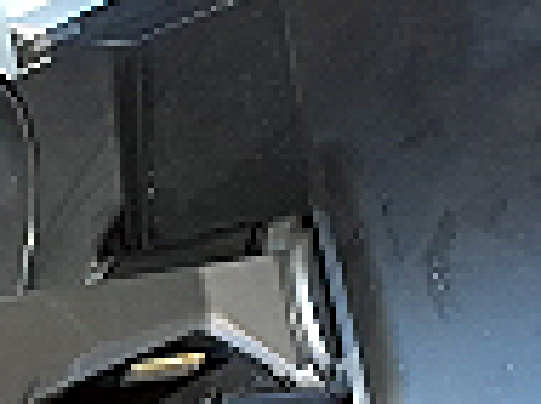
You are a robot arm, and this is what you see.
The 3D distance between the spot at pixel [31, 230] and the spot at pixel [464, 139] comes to 16 inches.
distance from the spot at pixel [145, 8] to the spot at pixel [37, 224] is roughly 18 inches
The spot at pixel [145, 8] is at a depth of 32 inches.
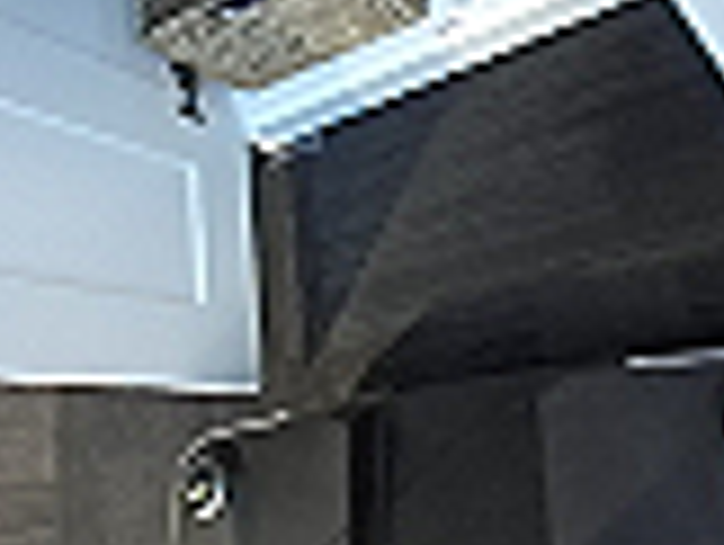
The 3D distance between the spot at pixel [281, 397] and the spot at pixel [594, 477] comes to 25 inches.
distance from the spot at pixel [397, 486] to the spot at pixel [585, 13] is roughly 24 inches
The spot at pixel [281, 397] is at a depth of 45 inches.
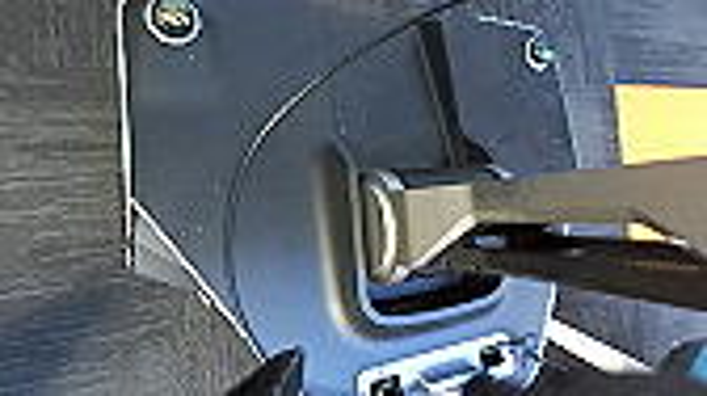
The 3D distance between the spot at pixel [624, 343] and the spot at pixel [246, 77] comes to 49 inches.
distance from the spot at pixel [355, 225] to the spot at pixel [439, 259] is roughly 4 inches
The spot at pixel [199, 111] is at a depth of 16 inches.
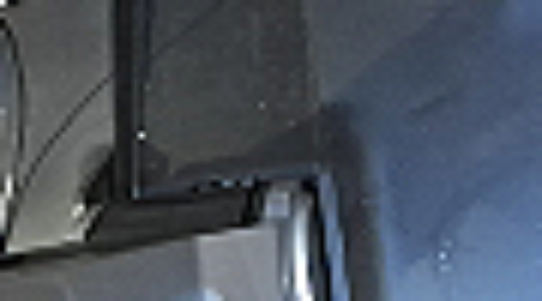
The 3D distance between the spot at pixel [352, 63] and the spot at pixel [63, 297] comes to 12 inches.
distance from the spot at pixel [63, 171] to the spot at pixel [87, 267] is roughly 13 inches
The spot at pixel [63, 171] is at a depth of 19 inches.
